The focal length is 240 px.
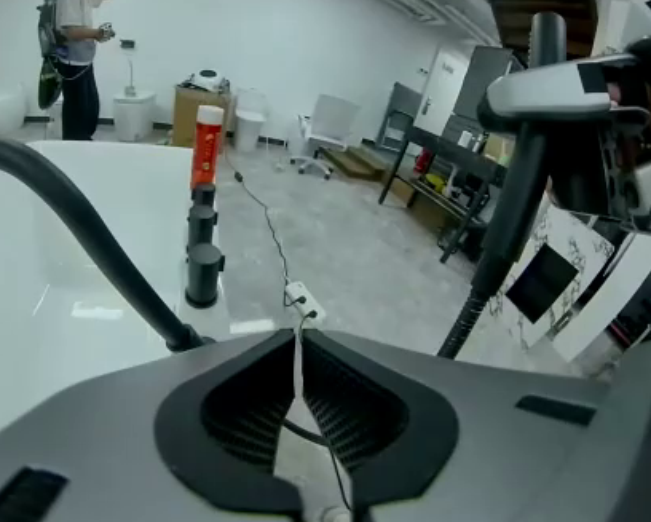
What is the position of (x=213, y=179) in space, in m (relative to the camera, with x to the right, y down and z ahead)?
(-0.280, -0.197, 0.534)

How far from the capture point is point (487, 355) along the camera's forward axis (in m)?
1.27

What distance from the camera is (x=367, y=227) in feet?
6.59

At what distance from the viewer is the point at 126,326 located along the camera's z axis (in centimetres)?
64.8

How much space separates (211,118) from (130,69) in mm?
3127

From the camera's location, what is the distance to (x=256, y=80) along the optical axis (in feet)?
8.17

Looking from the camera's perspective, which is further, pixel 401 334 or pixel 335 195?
pixel 335 195

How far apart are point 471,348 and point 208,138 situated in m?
1.56

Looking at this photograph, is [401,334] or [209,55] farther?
[209,55]

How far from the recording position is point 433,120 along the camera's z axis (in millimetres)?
3976

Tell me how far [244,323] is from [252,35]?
3243 millimetres

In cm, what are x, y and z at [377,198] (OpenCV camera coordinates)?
(59.7, -69.0, 265.1)

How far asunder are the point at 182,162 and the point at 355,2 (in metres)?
3.57

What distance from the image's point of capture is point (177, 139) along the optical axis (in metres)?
2.00

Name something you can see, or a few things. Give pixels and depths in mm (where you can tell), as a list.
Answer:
- red bottle [209,141]: 452 mm
- person [77,40]

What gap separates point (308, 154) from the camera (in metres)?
2.70

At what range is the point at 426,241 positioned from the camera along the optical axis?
215.7 cm
